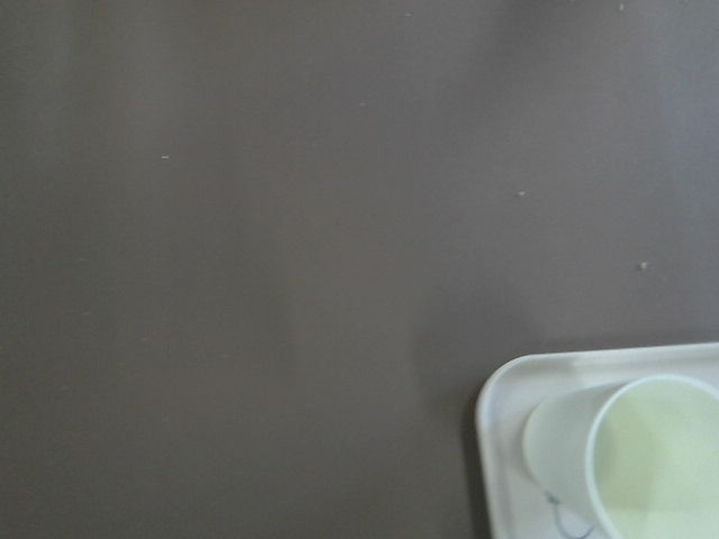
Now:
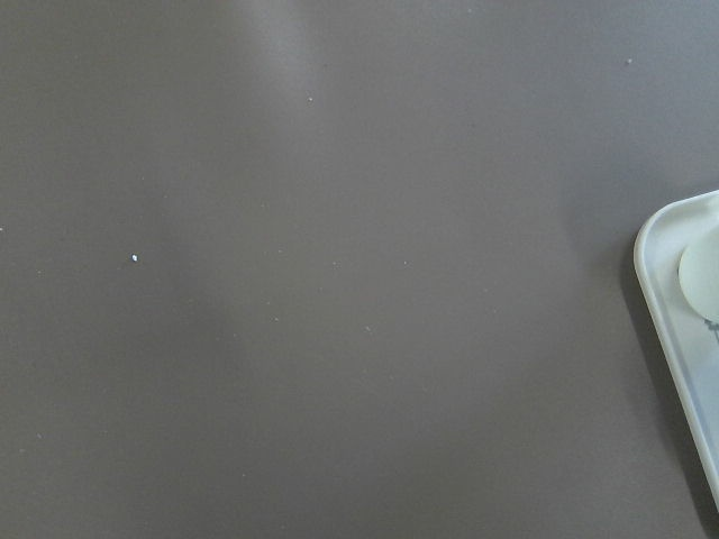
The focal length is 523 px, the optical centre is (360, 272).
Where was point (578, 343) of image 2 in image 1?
[398, 486]
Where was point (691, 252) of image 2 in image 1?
[540, 411]
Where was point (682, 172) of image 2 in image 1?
[554, 321]
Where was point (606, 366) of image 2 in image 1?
[423, 520]
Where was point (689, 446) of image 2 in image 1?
out of view
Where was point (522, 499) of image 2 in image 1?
out of view
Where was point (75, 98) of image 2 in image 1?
out of view
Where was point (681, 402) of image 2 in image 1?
out of view
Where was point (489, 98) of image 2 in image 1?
[365, 201]
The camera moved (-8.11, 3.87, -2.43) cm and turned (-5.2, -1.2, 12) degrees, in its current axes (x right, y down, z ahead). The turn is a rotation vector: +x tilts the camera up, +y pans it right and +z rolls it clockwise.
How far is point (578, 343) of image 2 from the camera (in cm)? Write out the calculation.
Same point in image 1: (398, 486)
Lens distortion: small
Without the rotation = (398, 486) rotated by (5.2, 1.2, -12) degrees = (445, 420)
Disparity in x = 445 − 578 = -133 px
Pixels from centre = 445 − 360 = 85 px
Depth = (focal length × move right − pixels from centre × move ahead) / disparity = (523 × (-8.11) − 85 × (-2.43)) / (-133) = (-4241.53 − (-206.55)) / (-133) = -4034.98 / (-133) = 30.3 cm
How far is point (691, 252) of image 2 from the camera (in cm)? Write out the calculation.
Same point in image 1: (540, 411)
Lens distortion: small
Without the rotation = (540, 411) rotated by (5.2, 1.2, -12) degrees = (569, 322)
Disparity in x = 569 − 691 = -122 px
Pixels from centre = 569 − 360 = 209 px
Depth = (focal length × move right − pixels from centre × move ahead) / disparity = (523 × (-8.11) − 209 × (-2.43)) / (-122) = (-4241.53 − (-507.87)) / (-122) = -3733.66 / (-122) = 30.6 cm
